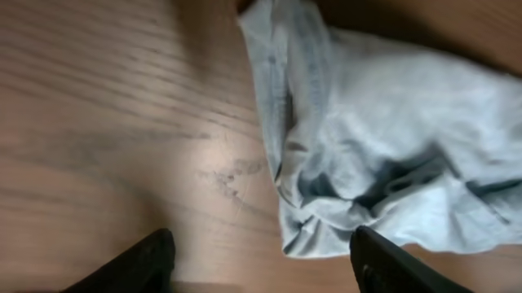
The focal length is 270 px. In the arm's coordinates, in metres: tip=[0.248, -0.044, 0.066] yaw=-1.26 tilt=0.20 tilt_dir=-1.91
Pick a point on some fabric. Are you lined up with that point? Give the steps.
Fabric: at (392, 118)
Spot straight below the gripper: (240, 130)
Offset right in the image ~ 0.093 m
Offset up in the image ~ 0.006 m
Image right, in the arm's axes = (cos(yaw), sin(yaw)) = (cos(-1.26), sin(-1.26)) = (0.306, -0.952)
Image up, in the arm's axes = (-sin(yaw), cos(yaw)) = (0.952, 0.306)
Move = offset right * image right + offset up * image up = 0.093 * (0.306, -0.952) + 0.006 * (0.952, 0.306) = (0.034, -0.087) m
Target = tip + move = (0.248, -0.044) + (0.034, -0.087) = (0.282, -0.131) m
Length of the move = sqrt(0.034**2 + (-0.087)**2) = 0.093 m
Lined up (within 0.02 m)? 0.093 >= 0.02, so no
